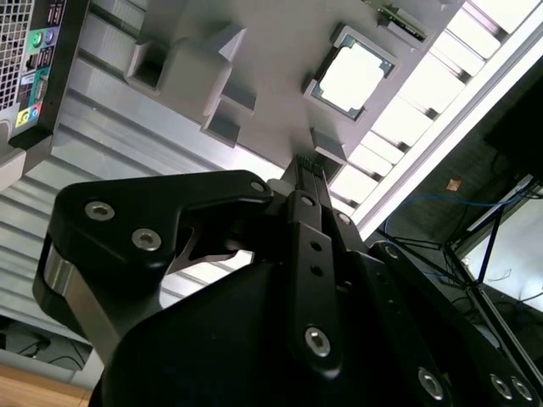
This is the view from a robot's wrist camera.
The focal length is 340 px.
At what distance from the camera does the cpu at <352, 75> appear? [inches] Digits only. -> 11
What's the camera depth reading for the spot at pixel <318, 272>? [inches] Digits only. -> 3
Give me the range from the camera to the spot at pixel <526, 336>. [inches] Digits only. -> 64
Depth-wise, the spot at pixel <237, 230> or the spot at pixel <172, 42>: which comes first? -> spot at pixel <237, 230>
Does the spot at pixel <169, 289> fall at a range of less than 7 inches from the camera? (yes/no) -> no
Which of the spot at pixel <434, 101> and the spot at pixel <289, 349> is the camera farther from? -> spot at pixel <434, 101>
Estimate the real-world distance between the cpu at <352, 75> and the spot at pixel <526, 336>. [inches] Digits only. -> 77
